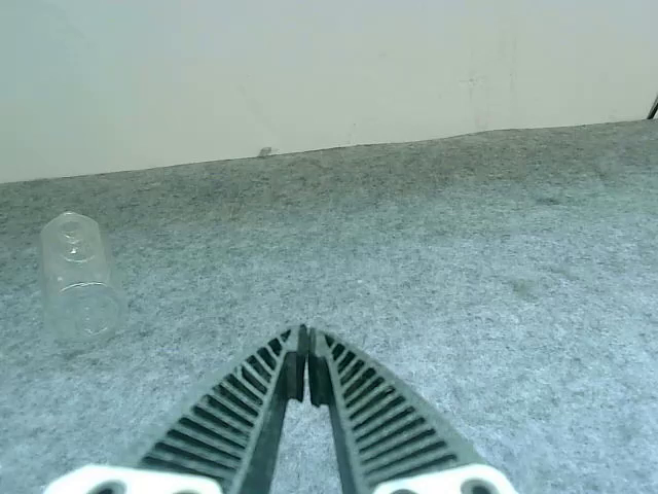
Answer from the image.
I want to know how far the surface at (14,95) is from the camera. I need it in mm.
I'd say 376 mm.
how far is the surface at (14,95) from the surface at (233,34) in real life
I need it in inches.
About 7.3 in apart.
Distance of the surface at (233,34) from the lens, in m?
I'd say 0.371 m.
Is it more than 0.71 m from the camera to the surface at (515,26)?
no
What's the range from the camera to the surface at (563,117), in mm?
Somewhere near 457 mm.
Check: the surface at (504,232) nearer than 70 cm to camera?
yes
